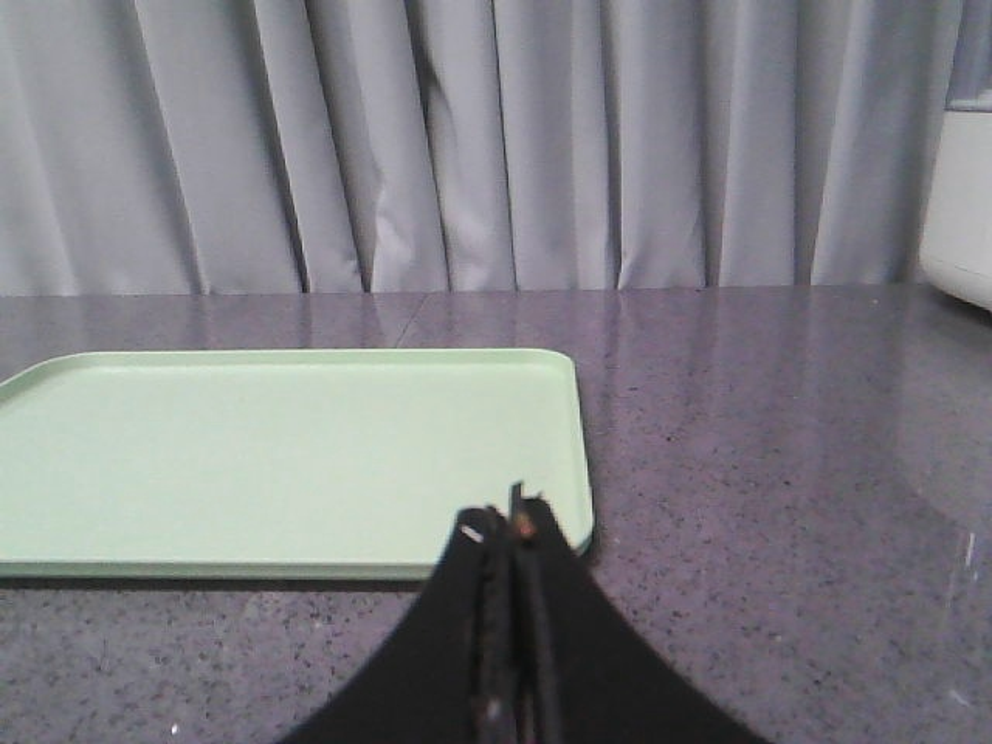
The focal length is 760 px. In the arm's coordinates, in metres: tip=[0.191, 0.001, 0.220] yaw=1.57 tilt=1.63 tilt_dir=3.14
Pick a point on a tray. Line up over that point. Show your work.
Tray: pixel (152, 464)
Where the gripper would land: below the picture
Error right in the picture ~ -0.193 m
Error up in the picture ~ 0.269 m
Picture right, in the arm's axes = (cos(yaw), sin(yaw)) = (cos(1.57), sin(1.57)) = (0.001, 1.000)
Picture up, in the arm's axes = (-sin(yaw), cos(yaw)) = (-1.000, 0.001)
Move = error right * picture right + error up * picture up = -0.193 * (0.001, 1.000) + 0.269 * (-1.000, 0.001) = (-0.269, -0.193) m
New position = tip + move = (0.191, 0.001) + (-0.269, -0.193) = (-0.078, -0.192) m
Length of the move = sqrt((-0.269)**2 + (-0.193)**2) = 0.331 m
Lined up already (within 0.02 m)? 0.331 >= 0.02, so no
